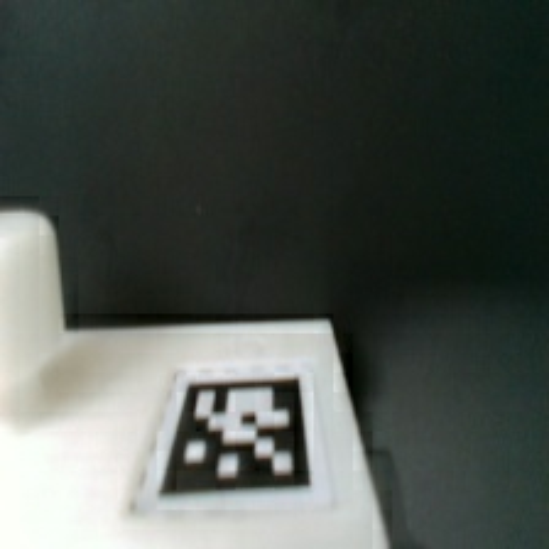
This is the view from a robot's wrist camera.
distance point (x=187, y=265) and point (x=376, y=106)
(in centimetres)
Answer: About 4.4 centimetres.
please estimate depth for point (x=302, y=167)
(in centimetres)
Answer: About 8.0 centimetres.
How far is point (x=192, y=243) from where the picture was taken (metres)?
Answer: About 0.083 metres.
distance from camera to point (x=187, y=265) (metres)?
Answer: About 0.084 metres.
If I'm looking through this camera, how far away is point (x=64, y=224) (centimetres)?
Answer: About 8.3 centimetres.
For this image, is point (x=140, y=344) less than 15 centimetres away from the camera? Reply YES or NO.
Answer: YES.
